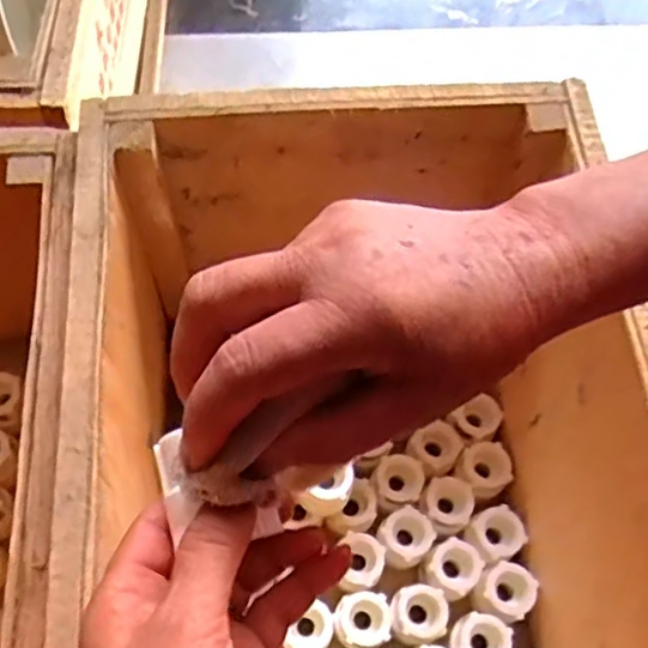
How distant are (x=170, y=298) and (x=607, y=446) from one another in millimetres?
334

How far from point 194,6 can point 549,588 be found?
2.499 ft

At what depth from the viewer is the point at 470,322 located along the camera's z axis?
0.23m

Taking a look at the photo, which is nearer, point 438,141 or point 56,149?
point 56,149

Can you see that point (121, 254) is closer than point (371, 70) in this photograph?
Yes

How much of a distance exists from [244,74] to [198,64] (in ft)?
0.18

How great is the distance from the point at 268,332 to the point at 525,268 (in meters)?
0.09

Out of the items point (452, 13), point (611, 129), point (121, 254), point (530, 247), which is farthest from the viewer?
point (611, 129)

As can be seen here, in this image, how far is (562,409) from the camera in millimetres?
488

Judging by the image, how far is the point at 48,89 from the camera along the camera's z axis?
1.483 feet

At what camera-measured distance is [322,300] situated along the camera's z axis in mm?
223

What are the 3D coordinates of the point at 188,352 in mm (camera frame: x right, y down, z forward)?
(-44, 9, 241)

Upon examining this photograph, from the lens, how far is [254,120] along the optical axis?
45.8 centimetres

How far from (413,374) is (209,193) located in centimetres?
32.0

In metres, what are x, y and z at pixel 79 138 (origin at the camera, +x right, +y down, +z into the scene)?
(-0.145, -0.110, 0.436)

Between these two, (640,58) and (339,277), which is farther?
(640,58)

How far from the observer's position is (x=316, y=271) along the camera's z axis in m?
0.23

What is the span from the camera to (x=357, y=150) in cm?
49.2

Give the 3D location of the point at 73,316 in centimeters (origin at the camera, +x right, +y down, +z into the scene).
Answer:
(-13.1, -0.4, 38.3)

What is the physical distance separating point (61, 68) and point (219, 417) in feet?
1.08

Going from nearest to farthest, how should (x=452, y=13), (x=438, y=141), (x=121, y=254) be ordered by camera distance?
(x=121, y=254) < (x=438, y=141) < (x=452, y=13)

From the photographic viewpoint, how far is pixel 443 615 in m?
0.53

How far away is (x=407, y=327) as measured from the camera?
22.1 centimetres
